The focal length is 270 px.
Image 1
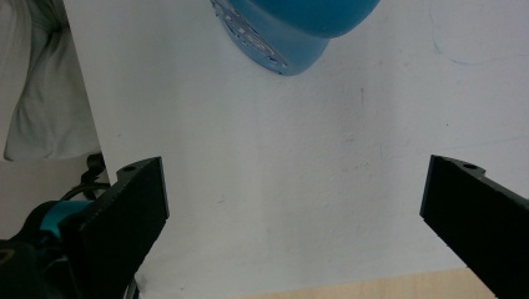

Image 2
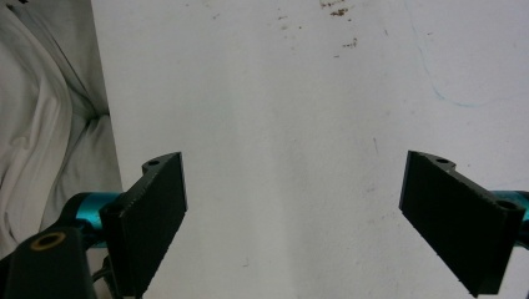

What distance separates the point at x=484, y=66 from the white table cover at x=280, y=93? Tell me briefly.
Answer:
18.5 cm
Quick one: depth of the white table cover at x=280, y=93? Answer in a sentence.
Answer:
It's 25.4 cm away.
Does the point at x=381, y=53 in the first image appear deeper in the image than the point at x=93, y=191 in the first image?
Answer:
No
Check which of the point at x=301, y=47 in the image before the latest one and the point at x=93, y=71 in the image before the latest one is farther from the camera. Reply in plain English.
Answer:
Looks like the point at x=93, y=71 in the image before the latest one.
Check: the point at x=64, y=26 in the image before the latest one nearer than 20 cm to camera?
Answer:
No
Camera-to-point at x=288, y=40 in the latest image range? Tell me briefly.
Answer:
Roughly 25.9 cm.
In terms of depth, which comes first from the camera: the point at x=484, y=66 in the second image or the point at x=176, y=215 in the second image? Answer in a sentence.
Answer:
It's the point at x=176, y=215 in the second image.
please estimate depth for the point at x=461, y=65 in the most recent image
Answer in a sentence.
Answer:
It's roughly 24.5 cm from the lens.
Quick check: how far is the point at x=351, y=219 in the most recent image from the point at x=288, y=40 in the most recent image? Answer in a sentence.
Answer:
My estimate is 17.6 cm.
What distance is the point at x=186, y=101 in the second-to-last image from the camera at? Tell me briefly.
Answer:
About 23.7 cm from the camera.
